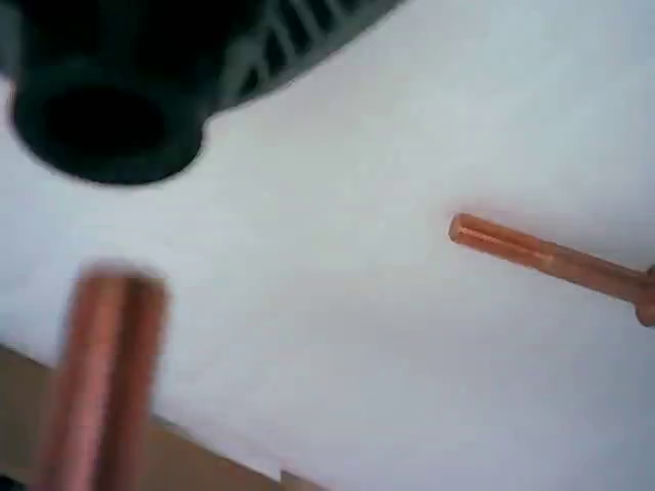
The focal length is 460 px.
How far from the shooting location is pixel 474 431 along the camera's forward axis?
0.224 m

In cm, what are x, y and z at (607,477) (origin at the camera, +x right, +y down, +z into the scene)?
(13.5, 11.3, 21.8)

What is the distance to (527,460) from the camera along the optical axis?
0.723ft

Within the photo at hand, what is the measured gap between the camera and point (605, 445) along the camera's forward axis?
219 millimetres

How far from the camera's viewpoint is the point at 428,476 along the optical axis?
0.220m

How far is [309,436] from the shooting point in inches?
8.93

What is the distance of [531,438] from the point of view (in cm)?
22.2

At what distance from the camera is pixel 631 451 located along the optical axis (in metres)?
0.219

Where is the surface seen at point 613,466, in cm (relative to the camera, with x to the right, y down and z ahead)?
(13.8, 10.8, 21.9)

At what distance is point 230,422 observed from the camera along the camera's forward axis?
231mm
